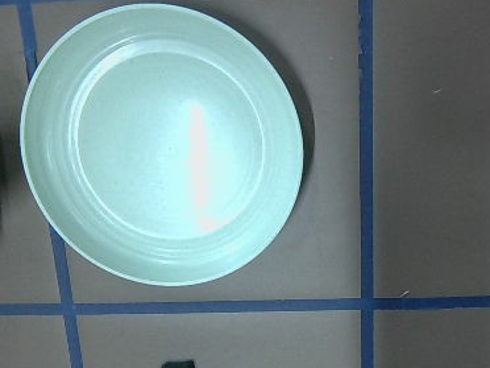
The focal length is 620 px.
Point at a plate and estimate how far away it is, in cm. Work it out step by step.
Location: (161, 141)
Opposite edges: (58, 41), (264, 247)
Size in pixels = √((264 - 58)² + (247 - 41)²) = 291 px
Real size ≈ 19.7 cm
Distance = focal length · real size / size in pixels = 620 · 19.7 / 291 = 42.0 cm
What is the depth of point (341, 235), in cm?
47.3
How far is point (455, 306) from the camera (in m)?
0.488
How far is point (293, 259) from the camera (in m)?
0.479
